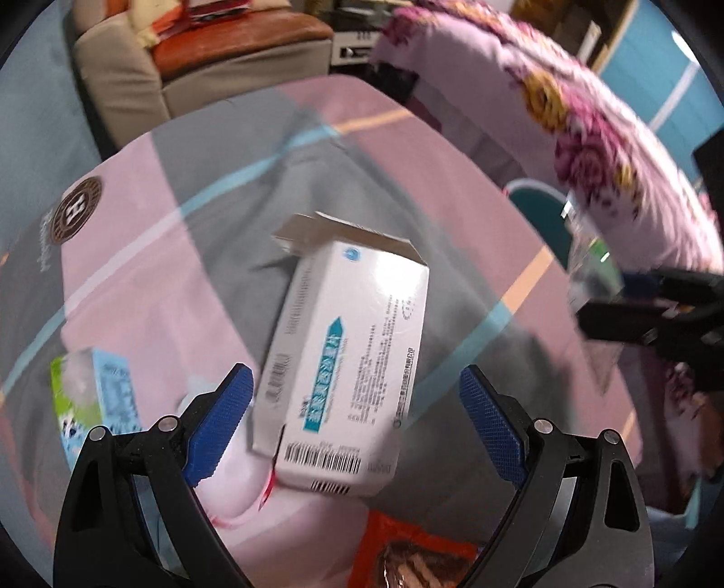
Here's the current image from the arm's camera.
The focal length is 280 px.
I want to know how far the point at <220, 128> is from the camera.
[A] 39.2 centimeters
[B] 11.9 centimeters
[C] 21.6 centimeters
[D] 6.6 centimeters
C
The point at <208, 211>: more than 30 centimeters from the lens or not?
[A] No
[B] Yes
A
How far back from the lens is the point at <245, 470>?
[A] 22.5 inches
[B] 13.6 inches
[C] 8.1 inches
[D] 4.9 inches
D
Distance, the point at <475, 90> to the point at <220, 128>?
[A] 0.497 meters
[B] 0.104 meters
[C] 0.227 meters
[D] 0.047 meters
A
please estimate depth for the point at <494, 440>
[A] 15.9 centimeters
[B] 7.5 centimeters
B
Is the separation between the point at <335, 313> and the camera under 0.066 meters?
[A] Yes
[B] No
B
